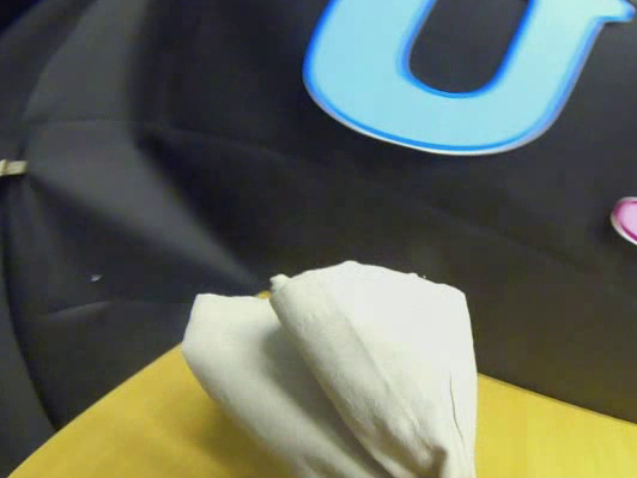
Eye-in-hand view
The estimated depth of the surface at <636, 308> from the camera is 341 millimeters.
In this image, the depth of the white trousers at <356, 373> is roughly 128 millimeters.
The distance from the camera to the surface at <441, 442> is 110 millimeters.
The depth of the surface at <416, 235> is 451 millimeters.
The direct distance between the surface at <326, 284> and the white trousers at <356, 373> works out to 41 millimeters.
The surface at <326, 284> has a depth from the camera of 150 millimeters.
The surface at <200, 279> lies at roughly 660 millimeters from the camera.
In this image, the depth of the surface at <453, 446> is roughly 109 millimeters.
